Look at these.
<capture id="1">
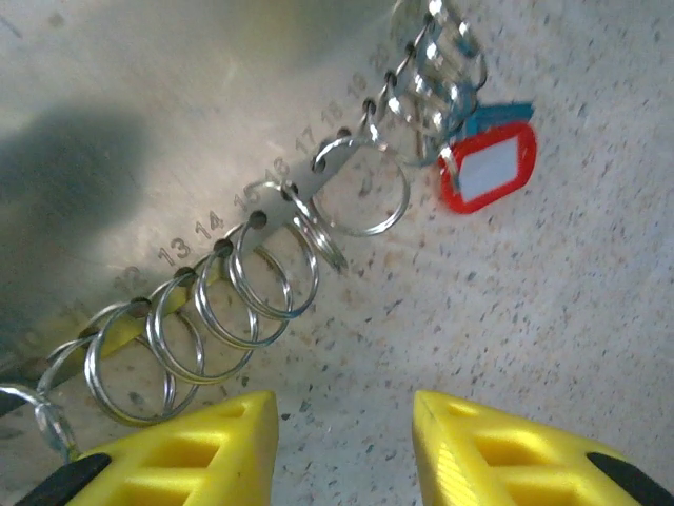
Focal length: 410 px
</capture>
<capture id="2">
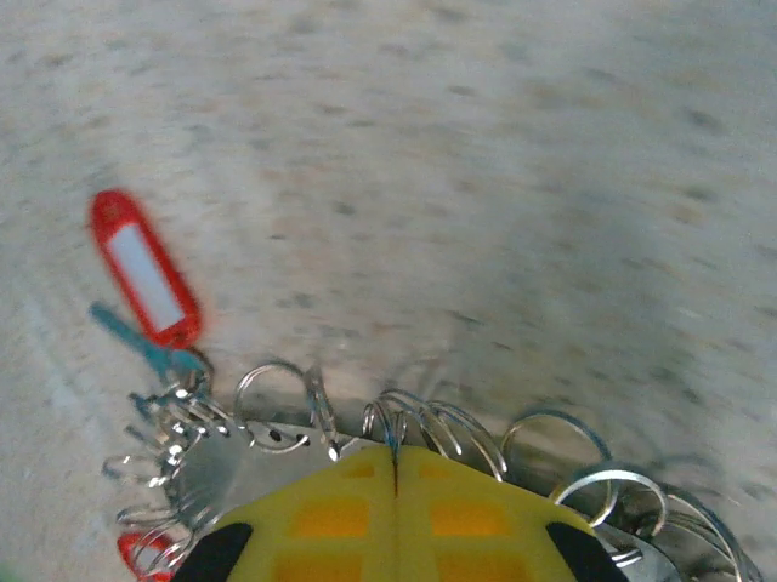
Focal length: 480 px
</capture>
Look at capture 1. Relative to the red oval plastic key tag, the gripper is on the left.
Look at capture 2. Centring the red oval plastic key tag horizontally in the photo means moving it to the right.
